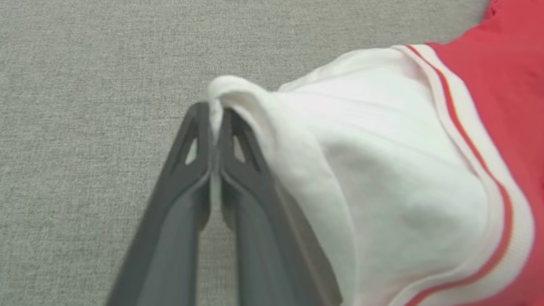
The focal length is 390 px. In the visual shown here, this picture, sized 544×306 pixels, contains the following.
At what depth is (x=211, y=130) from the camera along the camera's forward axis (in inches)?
3.57

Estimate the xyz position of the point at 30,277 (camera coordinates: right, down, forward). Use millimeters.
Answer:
(-93, 49, 143)

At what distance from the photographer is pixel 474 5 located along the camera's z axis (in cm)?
26.5

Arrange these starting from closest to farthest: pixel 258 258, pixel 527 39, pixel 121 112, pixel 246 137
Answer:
1. pixel 258 258
2. pixel 246 137
3. pixel 121 112
4. pixel 527 39

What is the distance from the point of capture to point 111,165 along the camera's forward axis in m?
0.170

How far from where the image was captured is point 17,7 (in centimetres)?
22.4

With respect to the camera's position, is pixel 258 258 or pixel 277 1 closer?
pixel 258 258

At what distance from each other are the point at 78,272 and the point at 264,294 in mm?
114

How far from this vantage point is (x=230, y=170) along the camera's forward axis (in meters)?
0.079

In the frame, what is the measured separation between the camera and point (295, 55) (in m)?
0.219

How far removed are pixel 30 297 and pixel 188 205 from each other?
11.0cm

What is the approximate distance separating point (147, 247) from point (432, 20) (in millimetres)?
242

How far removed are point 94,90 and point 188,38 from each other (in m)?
0.064

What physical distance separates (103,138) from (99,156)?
0.010 m

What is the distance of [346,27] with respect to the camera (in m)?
0.239

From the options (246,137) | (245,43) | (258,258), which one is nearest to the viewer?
(258,258)

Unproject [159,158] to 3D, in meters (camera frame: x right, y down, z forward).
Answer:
(-0.052, 0.003, 0.175)

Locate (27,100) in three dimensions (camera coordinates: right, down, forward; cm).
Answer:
(-12.8, -2.6, 18.2)

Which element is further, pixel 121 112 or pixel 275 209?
pixel 121 112

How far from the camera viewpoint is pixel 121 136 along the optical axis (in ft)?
0.584

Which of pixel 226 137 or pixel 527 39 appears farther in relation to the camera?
pixel 527 39

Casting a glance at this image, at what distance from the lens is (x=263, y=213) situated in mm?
73
